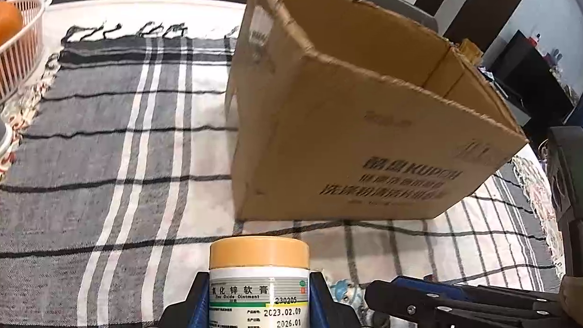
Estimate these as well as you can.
Edge to edge, how wide is the orange lid near 234,252, in centimetres?
=> 1.0 centimeters.
If I'm looking through this camera, how far away is the jar near 257,275, in centimetres?
=> 9.4 centimeters.
What would a ruler say the orange lid near 234,252 is, lengthwise, in centimetres?
=> 3.6 centimeters.
